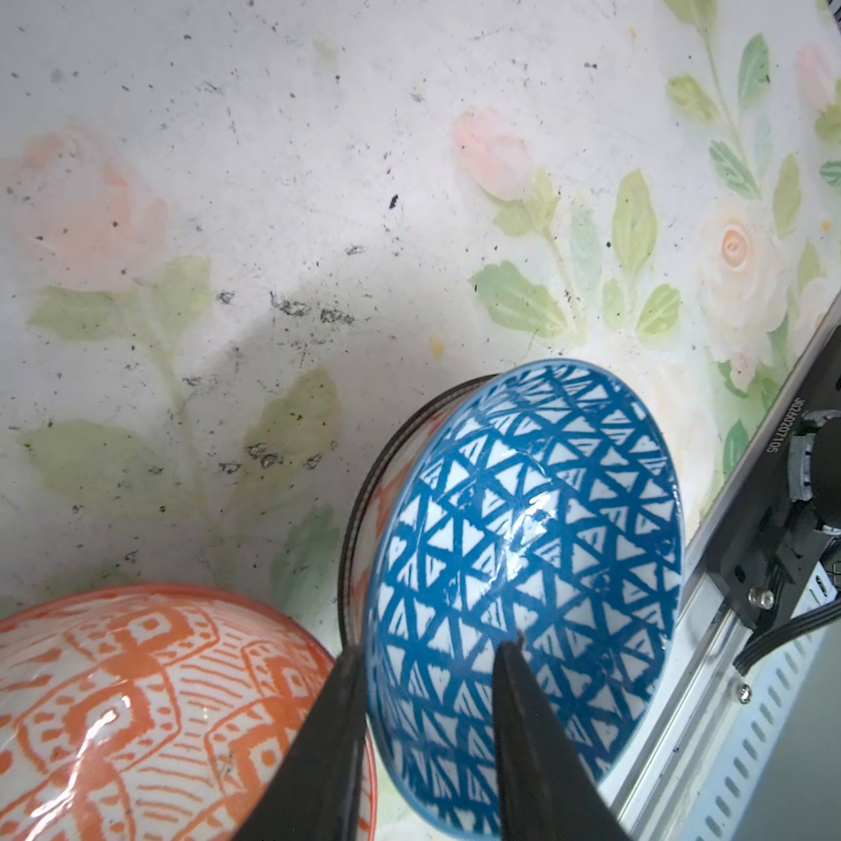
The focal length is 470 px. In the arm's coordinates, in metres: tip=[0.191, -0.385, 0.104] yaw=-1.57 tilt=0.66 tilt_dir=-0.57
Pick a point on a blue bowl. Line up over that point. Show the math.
Blue bowl: at (535, 532)
Spot straight below the gripper: (332, 567)
Offset right in the image ≈ 0.067 m
Offset up in the image ≈ 0.013 m
Image right, in the arm's axes = (cos(yaw), sin(yaw)) = (cos(-1.57), sin(-1.57)) = (0.001, -1.000)
Image up, in the arm's axes = (-sin(yaw), cos(yaw)) = (1.000, 0.001)
Move = offset right × image right + offset up × image up = 0.067 × (0.001, -1.000) + 0.013 × (1.000, 0.001) = (0.013, -0.067) m
Goal = tip + move = (0.191, -0.385) + (0.013, -0.067) = (0.204, -0.452) m
Length of the move = √(0.013² + (-0.067)²) = 0.068 m
Lined up before moving (within 0.02 m)? 0.068 ≥ 0.02, so no
